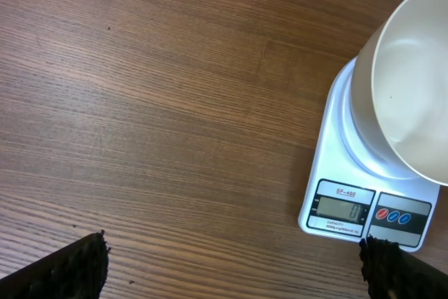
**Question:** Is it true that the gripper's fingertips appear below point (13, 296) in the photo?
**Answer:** No

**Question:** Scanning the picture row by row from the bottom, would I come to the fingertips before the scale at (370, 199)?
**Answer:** Yes

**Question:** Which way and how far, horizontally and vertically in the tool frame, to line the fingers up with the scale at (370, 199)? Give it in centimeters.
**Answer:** Right: 14.0 cm, down: 10.4 cm

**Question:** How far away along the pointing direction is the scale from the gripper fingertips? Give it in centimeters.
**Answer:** 17.7 cm

